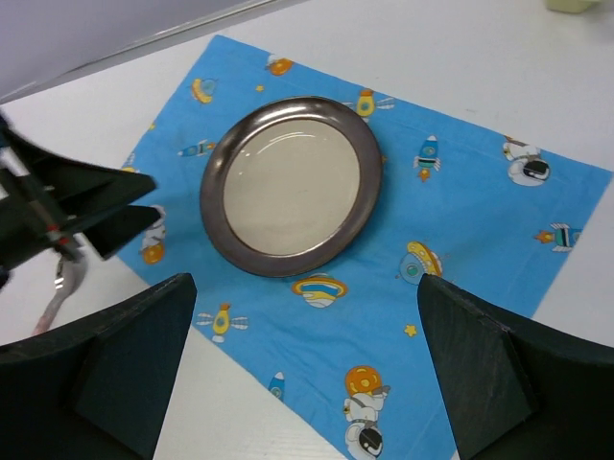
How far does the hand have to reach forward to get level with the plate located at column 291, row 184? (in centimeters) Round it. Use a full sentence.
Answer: For the fingertips to be even with the plate located at column 291, row 184, the arm must advance 25 cm.
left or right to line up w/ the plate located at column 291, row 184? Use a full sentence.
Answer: To bring the tool in line with the plate located at column 291, row 184, nudge it left.
